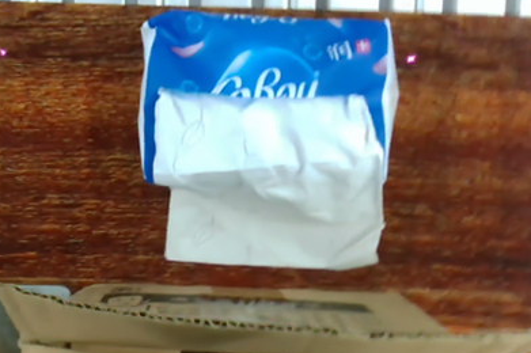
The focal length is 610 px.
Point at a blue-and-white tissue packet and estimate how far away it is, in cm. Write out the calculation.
Position in the image: (266, 114)
Edge pixels: (141, 134), (388, 145)
Apparent span = √((388 - 141)² + (145 - 134)²) = 247 px
Actual span ≈ 14.2 cm
Depth = focal length · actual span / apparent span = 610 · 14.2 / 247 = 35.1 cm
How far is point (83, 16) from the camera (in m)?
0.393
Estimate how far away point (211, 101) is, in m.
0.350
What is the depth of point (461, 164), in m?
0.400
